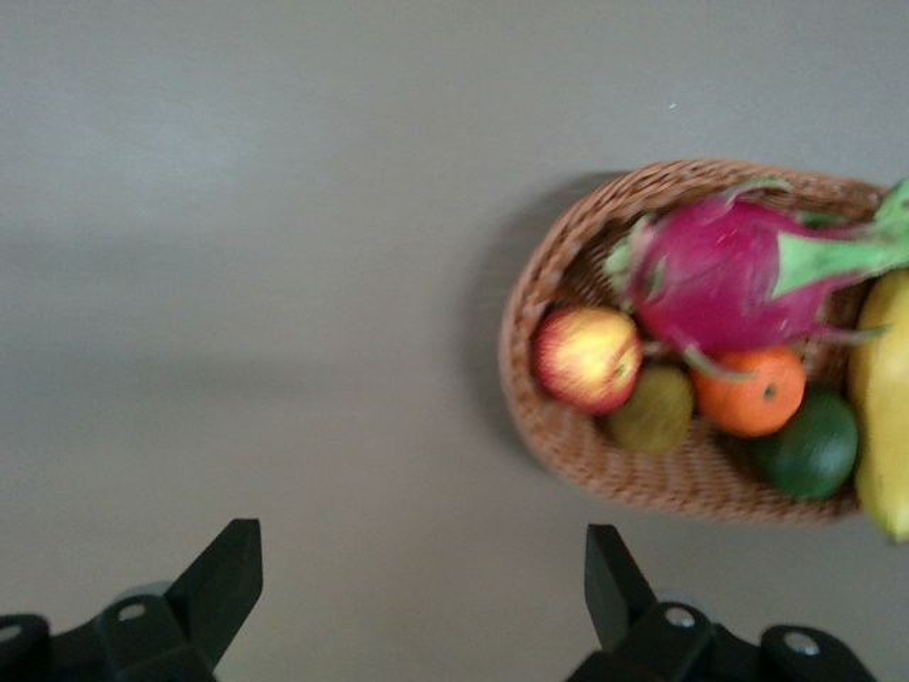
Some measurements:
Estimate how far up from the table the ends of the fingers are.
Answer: 273 mm.
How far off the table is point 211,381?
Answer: 0 mm.
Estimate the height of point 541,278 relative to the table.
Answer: 62 mm.
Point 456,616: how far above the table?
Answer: 0 mm.
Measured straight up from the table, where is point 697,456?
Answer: 34 mm.
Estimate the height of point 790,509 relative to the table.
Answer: 64 mm.
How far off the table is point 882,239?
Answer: 117 mm.
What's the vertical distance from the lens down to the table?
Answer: 417 mm.
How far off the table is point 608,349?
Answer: 75 mm.
